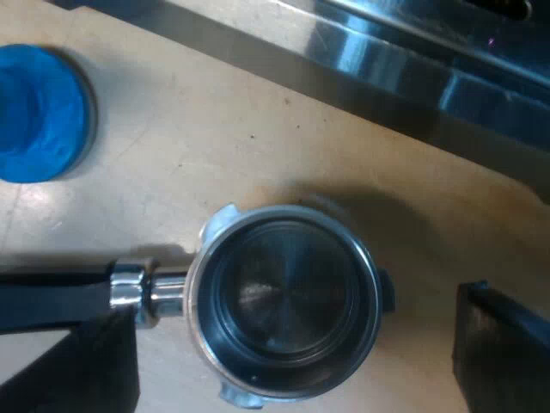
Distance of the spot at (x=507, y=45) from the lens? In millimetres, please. 131 millimeters.
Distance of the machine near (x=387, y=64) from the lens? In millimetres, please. 138 millimeters.
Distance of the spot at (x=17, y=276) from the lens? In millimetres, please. 186 millimeters.
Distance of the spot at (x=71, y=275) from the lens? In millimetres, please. 185 millimeters.
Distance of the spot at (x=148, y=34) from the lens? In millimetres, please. 197 millimeters.
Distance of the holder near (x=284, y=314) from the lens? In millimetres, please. 174 millimeters.
